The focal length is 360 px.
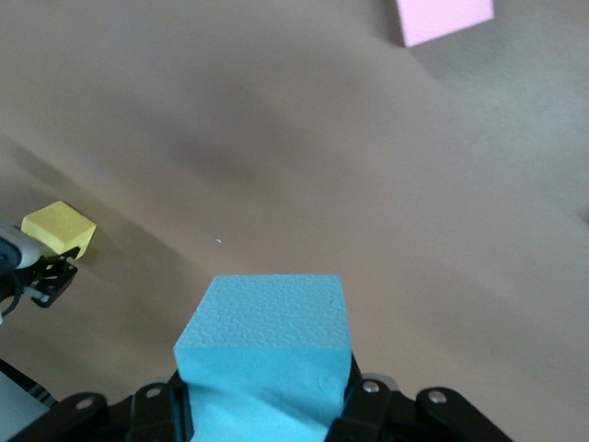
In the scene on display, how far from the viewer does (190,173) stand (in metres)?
0.426

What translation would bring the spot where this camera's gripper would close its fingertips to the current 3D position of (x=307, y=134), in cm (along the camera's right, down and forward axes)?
(2.2, -15.2, 21.0)

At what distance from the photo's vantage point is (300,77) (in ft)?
1.161

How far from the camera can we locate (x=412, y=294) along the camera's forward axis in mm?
416

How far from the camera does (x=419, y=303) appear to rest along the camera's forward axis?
1.372 feet

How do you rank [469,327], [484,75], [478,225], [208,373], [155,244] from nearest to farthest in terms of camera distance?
[208,373] < [484,75] < [478,225] < [469,327] < [155,244]

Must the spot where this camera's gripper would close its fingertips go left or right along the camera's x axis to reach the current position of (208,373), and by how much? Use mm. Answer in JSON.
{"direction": "left", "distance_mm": 20}

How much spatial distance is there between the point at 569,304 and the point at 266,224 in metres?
0.341

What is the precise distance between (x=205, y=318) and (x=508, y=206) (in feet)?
1.078

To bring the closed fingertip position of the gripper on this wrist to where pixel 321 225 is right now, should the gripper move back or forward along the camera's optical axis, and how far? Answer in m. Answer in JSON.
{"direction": "forward", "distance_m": 0.247}

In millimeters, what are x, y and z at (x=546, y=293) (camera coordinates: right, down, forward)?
(266, 76, 376)

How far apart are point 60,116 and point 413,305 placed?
1.612ft

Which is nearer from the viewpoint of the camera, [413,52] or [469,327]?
[413,52]

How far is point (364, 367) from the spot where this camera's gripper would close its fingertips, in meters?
0.355

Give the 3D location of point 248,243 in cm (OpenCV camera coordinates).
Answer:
(-6.1, 2.6, 44.5)

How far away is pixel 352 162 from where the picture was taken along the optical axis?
37.4 centimetres

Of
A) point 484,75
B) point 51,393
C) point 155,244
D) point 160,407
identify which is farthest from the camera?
point 51,393

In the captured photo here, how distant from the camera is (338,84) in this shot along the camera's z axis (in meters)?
0.348

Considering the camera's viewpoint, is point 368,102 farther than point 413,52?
Yes

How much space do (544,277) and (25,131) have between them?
0.648 meters

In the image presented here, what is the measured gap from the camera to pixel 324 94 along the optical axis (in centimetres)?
35.4

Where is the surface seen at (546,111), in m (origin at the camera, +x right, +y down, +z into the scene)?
(0.222, -0.098, 0.314)

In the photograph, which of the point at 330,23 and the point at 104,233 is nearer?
the point at 330,23

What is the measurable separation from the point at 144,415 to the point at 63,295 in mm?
583

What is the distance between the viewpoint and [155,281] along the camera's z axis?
50.8 cm

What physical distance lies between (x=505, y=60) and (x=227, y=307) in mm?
316

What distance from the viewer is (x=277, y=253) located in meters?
0.440
